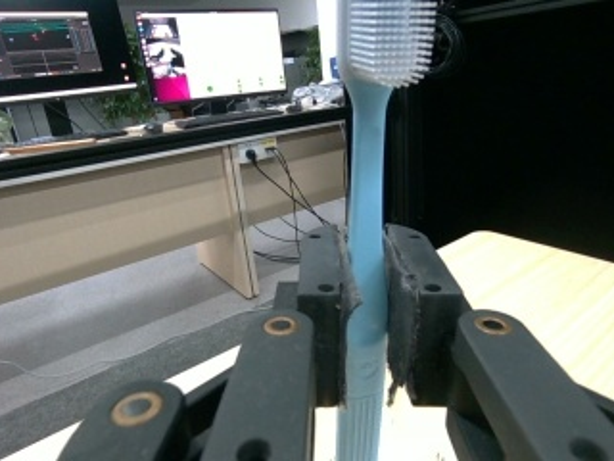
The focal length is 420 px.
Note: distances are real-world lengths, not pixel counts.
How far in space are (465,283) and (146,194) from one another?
4.258 ft

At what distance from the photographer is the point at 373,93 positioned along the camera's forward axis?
0.08 meters

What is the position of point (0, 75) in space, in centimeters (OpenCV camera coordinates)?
(-106.8, -54.0, 148.8)

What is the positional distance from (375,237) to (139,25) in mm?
1806

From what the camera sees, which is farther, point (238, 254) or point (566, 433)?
point (238, 254)

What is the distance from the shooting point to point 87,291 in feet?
7.11

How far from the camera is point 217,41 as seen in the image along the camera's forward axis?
175.3cm

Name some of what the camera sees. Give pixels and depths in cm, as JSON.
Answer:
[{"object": "blue toothbrush", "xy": [367, 239], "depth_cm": 9.1}]

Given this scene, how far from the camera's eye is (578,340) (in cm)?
39.2

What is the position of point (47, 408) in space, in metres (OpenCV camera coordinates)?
(-0.858, 0.588, 1.405)

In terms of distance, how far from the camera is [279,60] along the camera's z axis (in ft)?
6.28

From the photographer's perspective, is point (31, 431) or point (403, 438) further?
point (31, 431)

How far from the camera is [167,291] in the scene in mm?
2066

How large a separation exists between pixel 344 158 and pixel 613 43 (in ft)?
3.38

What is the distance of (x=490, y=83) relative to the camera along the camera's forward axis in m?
1.17

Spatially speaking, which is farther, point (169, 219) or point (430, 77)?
point (169, 219)

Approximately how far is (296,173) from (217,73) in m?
0.55

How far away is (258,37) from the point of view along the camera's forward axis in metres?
1.83
